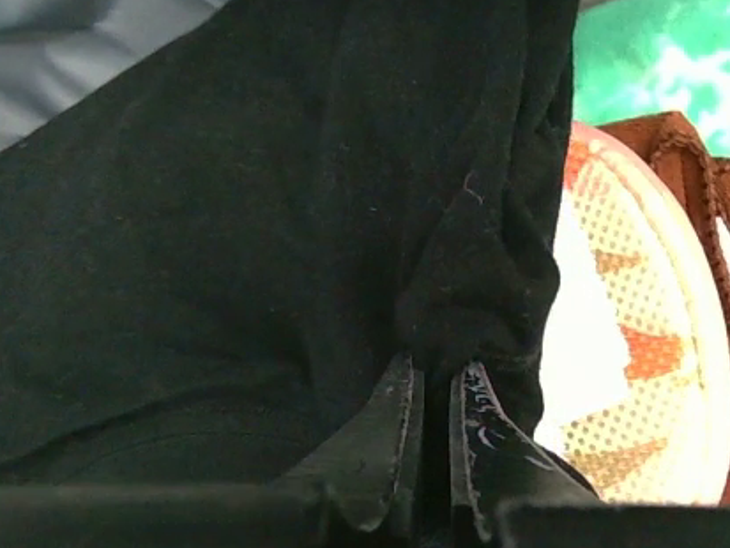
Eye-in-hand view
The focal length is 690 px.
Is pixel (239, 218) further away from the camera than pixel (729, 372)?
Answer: Yes
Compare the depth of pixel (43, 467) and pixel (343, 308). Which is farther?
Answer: Pixel (43, 467)
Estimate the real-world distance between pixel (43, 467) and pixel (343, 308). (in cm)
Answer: Roughly 10.8 cm
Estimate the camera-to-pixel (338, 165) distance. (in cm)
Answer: Roughly 19.0 cm
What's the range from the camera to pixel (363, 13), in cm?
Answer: Roughly 20.6 cm
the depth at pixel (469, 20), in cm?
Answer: Roughly 18.5 cm
